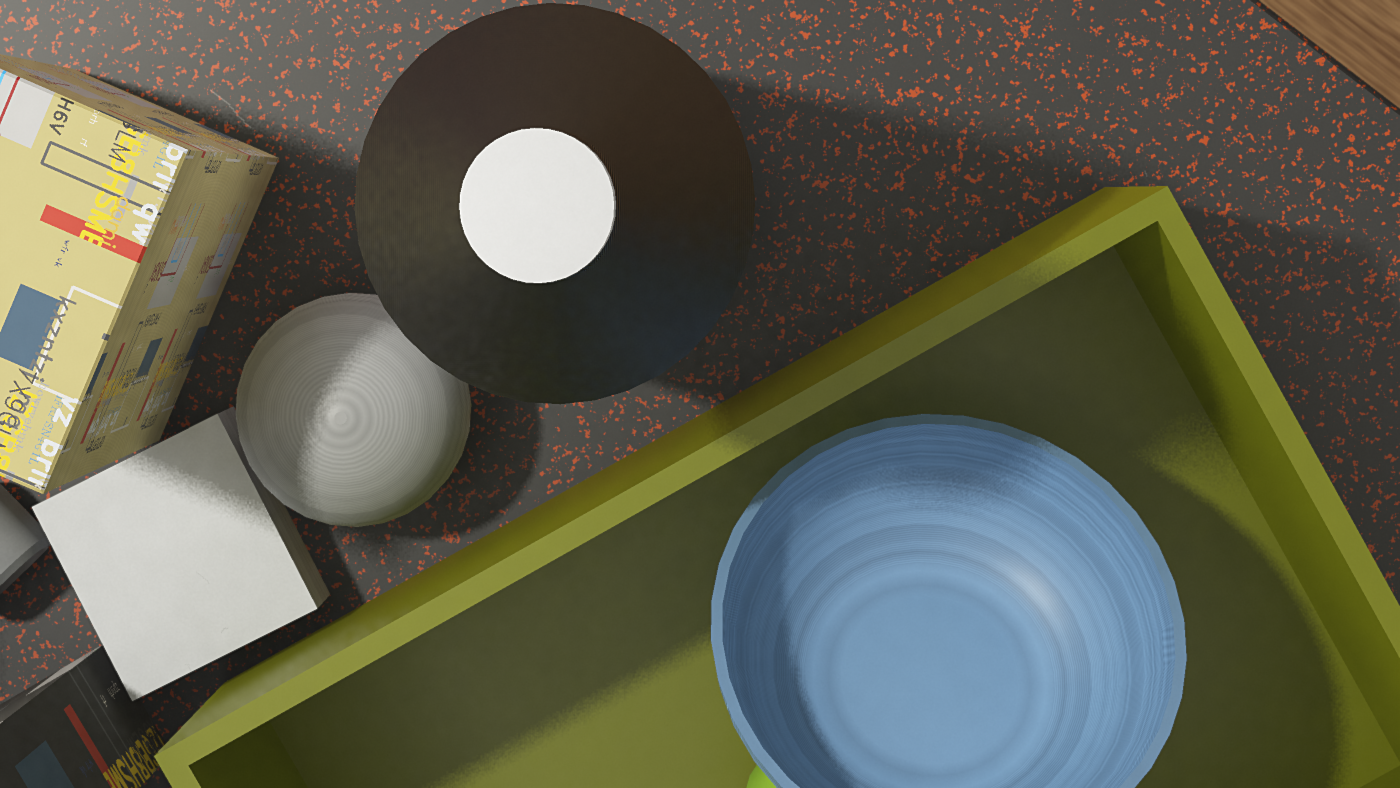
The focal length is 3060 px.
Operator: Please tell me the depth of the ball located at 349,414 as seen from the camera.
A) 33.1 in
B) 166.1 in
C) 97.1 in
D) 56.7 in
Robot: A
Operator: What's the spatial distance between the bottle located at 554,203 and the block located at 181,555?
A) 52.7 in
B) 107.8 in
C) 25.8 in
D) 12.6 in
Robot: D
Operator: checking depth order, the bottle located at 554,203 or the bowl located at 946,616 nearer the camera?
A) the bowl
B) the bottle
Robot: B
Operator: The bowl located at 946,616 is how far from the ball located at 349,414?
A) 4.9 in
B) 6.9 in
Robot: B
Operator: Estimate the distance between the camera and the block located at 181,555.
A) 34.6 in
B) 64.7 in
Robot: A
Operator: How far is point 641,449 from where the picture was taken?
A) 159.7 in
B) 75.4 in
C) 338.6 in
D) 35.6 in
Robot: D
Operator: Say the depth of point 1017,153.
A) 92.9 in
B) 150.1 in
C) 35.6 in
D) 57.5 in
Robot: C
